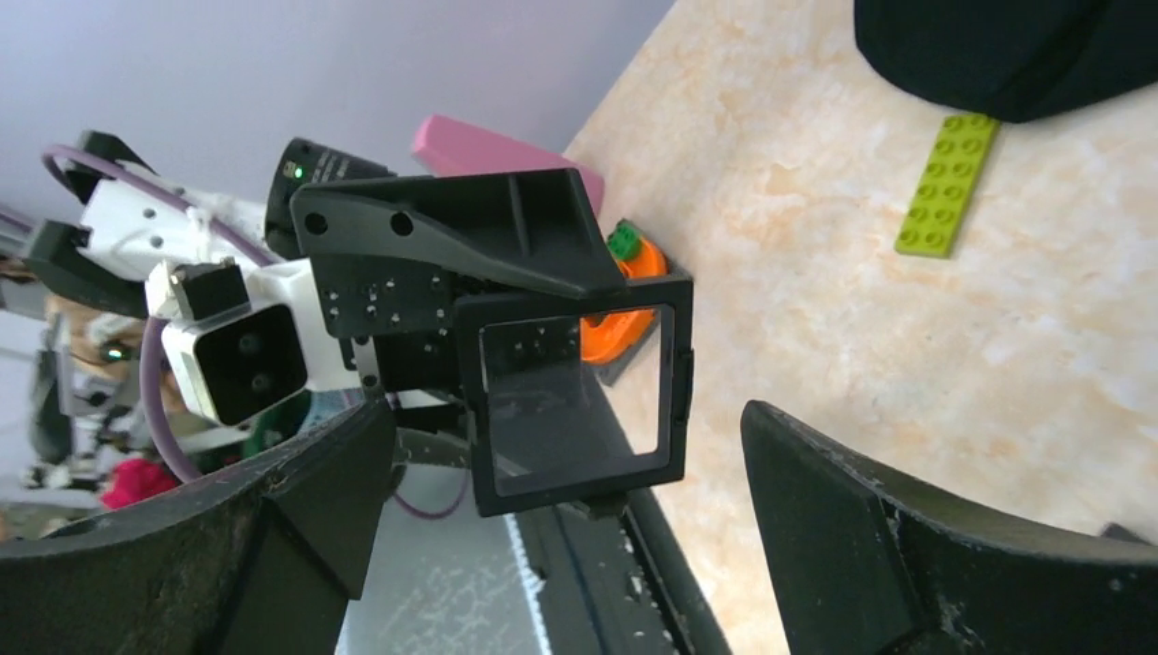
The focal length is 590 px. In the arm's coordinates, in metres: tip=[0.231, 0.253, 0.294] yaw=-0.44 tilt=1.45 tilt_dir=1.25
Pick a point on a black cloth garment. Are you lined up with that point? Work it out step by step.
Black cloth garment: at (1015, 60)
Where the gripper would land if lowered vertically: (927, 555)
Gap right in the image ≈ 0.135 m
Gap up in the image ≈ 0.247 m
Image right, in the arm's axes = (cos(yaw), sin(yaw)) = (cos(-0.44), sin(-0.44)) = (0.905, -0.426)
Image up, in the arm's axes = (-sin(yaw), cos(yaw)) = (0.426, 0.905)
Move = gap right × image right + gap up × image up = 0.135 × (0.905, -0.426) + 0.247 × (0.426, 0.905) = (0.227, 0.166) m
Target = tip + move = (0.231, 0.253) + (0.227, 0.166) = (0.458, 0.419) m
Length of the move = √(0.227² + 0.166²) = 0.281 m
Lined up (within 0.02 m)? 0.281 ≥ 0.02, so no
